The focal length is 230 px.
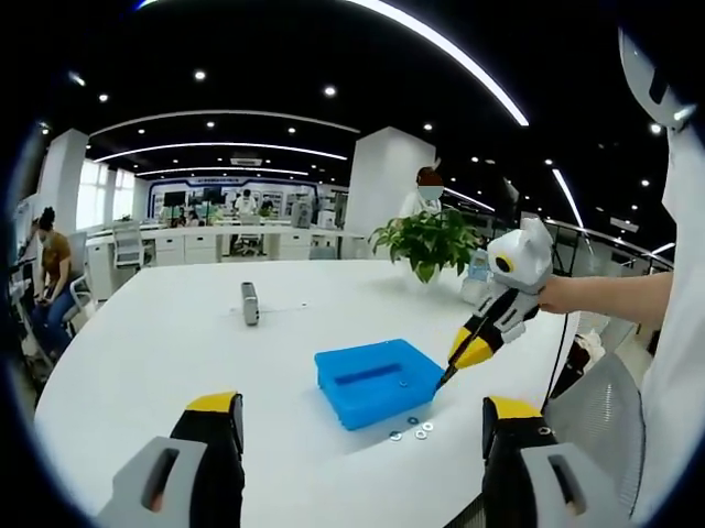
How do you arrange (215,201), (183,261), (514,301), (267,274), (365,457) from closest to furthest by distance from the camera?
(365,457) → (514,301) → (267,274) → (183,261) → (215,201)

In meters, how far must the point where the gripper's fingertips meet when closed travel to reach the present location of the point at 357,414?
0.157

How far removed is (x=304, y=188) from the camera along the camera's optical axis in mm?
5021

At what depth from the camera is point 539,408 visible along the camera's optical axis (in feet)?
0.928

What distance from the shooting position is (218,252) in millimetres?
2327

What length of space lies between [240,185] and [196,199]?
1.121 m

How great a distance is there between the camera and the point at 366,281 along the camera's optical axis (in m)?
0.933

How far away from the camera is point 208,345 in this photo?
360 millimetres

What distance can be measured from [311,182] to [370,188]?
265.6cm

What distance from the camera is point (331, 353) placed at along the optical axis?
331 millimetres

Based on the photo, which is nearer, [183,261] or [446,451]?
[446,451]

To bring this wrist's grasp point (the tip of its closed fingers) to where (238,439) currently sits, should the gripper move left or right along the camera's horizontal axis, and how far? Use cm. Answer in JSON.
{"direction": "left", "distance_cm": 5.7}

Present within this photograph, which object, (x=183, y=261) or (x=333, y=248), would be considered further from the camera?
(x=333, y=248)

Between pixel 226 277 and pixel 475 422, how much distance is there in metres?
0.852

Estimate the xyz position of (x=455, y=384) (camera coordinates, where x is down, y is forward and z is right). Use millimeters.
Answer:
(177, 364, 161)

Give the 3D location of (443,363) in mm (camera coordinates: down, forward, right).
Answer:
(156, 426, 156)

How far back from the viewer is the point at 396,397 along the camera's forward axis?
26.5 centimetres

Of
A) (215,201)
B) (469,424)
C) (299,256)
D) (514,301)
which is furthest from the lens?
(215,201)

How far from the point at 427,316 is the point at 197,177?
588.9 cm

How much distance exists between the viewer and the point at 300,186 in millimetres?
4979

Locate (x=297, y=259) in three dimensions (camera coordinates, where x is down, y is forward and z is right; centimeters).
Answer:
(-31.1, 264.8, -79.1)

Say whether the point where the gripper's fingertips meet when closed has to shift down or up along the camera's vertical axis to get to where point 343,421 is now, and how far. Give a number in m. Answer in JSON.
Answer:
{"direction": "down", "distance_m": 0.112}

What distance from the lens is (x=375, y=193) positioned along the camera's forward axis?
116.71 inches

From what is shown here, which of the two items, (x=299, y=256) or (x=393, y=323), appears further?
(x=299, y=256)

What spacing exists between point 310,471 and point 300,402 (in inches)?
4.49

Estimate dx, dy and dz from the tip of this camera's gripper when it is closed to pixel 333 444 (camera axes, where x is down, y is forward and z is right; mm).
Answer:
(132, 112, -41)

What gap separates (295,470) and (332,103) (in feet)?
11.226
